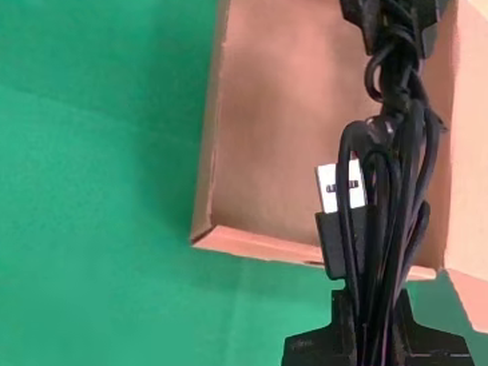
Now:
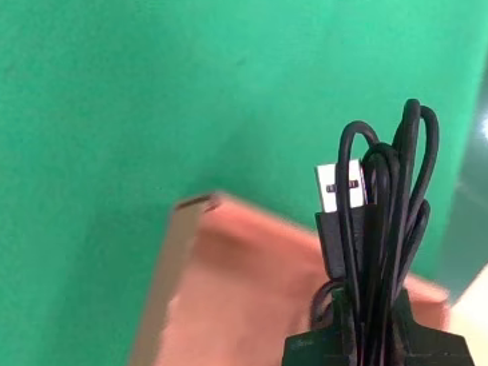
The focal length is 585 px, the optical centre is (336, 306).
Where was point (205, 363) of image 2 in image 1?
[273, 56]
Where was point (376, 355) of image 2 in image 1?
moved
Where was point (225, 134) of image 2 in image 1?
out of view
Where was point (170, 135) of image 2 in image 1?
out of view
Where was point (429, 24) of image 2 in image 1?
out of view
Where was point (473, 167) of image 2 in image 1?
out of view
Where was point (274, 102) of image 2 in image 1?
out of view
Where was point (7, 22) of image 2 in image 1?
out of view
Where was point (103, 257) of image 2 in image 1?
out of view
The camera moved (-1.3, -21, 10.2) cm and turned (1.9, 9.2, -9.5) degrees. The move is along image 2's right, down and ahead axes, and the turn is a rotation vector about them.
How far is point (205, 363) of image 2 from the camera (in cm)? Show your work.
Same point in image 1: (273, 56)
Lens distortion: small
Without the rotation = (273, 56) rotated by (-1.9, -9.2, 9.5) degrees = (219, 58)
Shift in y = 58 - 363 = -305 px
Pixels from centre = 58 - 306 = -248 px
Depth = (focal length * move down - pixels from centre * move ahead) / shift = (585 * (-21) - (-248) * 10.2) / (-305) = (-12285 - (-2529.6)) / (-305) = -9755.4 / (-305) = 32.0 cm
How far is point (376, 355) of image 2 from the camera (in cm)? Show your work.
Same point in image 1: it moved, so can't triangulate
Depth by eye ≈ 14.2 cm
